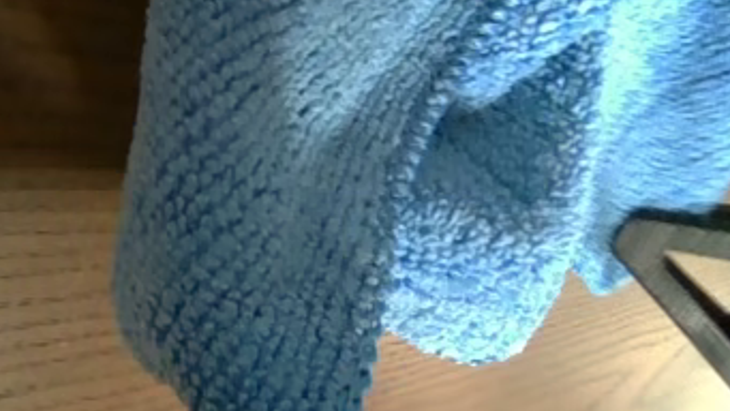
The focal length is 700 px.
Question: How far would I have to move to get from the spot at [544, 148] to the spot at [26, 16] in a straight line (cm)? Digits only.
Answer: 8.2

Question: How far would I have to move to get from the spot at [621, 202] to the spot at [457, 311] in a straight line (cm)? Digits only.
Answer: 11.6

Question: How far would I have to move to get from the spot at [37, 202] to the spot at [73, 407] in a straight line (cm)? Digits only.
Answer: 4.3

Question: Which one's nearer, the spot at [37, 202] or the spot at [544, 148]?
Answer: spot at [37, 202]

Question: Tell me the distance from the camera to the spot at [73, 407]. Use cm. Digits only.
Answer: 11.6

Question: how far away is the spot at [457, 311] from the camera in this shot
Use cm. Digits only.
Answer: 11.7

